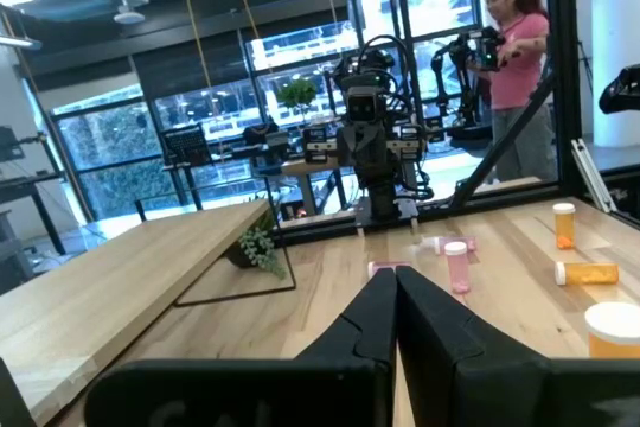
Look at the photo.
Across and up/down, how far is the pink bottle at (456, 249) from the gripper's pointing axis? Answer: 10.9 centimetres right, then 14.0 centimetres down
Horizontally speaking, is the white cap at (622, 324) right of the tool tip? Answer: Yes
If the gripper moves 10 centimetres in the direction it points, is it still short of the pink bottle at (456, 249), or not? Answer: Yes
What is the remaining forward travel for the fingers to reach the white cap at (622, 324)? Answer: ~13.4 centimetres
